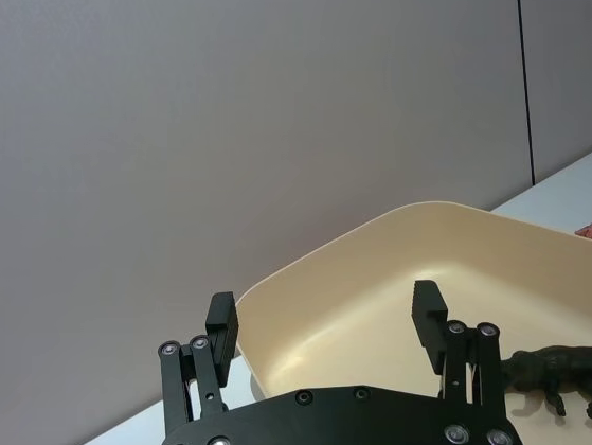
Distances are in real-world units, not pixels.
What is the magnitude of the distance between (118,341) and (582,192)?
565 mm

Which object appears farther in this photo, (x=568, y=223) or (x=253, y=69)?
(x=568, y=223)

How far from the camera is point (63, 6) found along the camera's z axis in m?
0.281

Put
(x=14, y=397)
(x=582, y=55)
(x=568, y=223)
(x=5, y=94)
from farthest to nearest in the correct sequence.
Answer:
(x=582, y=55) > (x=568, y=223) > (x=14, y=397) > (x=5, y=94)

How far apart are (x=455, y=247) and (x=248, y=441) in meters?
0.343

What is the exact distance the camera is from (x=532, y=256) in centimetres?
33.6

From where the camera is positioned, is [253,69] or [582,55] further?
[582,55]

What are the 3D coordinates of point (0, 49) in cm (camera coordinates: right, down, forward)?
(-19.3, -11.3, 27.3)

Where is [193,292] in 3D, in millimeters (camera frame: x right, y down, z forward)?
(-92, 63, 378)

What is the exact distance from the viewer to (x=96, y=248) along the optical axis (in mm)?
331

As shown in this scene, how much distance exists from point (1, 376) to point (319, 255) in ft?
0.893

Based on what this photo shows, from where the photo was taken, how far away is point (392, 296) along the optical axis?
42.4 cm

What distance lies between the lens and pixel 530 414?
266mm

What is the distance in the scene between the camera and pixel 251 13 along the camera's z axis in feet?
1.104

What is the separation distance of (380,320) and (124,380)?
23.7 centimetres

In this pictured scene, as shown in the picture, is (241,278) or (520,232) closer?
(520,232)

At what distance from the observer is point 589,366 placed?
0.829ft

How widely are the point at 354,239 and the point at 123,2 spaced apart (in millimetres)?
278

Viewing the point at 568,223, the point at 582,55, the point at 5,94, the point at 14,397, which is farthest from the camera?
the point at 582,55

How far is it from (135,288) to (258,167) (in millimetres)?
148

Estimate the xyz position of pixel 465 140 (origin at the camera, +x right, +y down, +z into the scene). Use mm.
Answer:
(203, -99, 493)

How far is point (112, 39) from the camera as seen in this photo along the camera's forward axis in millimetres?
299

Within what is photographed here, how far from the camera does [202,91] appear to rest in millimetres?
337
